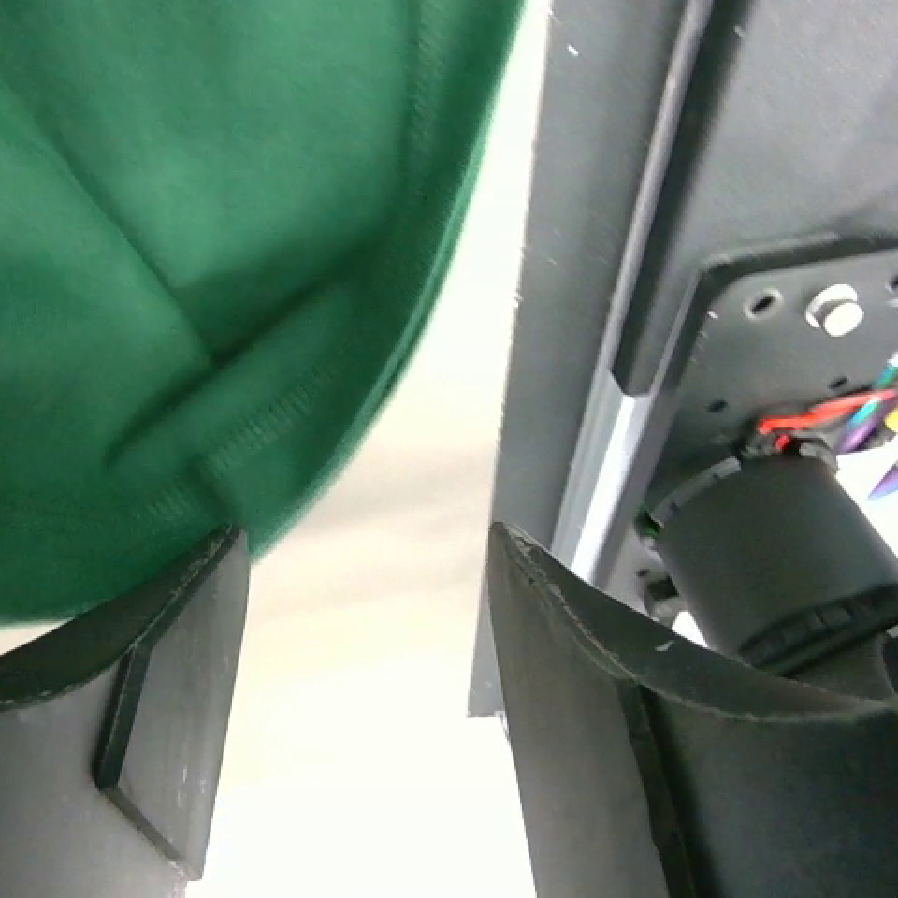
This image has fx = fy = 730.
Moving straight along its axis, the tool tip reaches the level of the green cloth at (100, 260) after 4.6 centimetres.
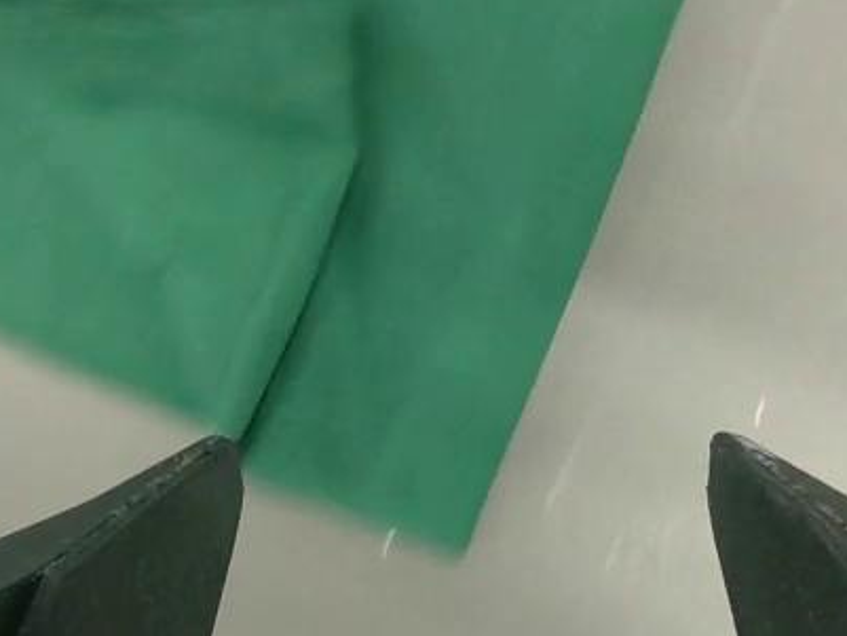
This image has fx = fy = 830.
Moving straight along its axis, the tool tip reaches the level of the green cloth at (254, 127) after 12.0 centimetres.
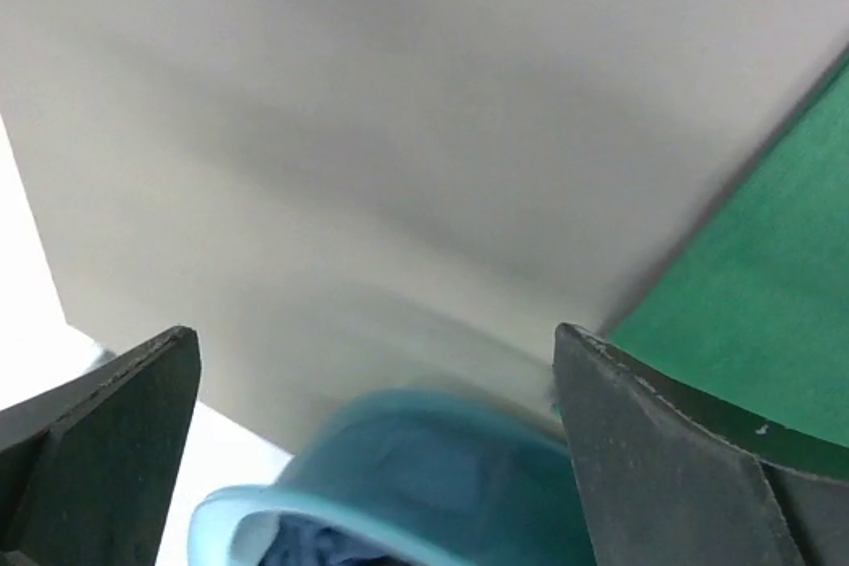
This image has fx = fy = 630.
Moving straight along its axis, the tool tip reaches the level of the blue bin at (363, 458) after 2.2 centimetres.
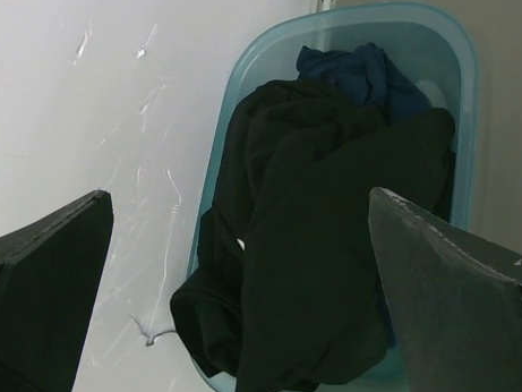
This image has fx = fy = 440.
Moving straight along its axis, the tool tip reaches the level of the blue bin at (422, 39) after 22.7 centimetres.
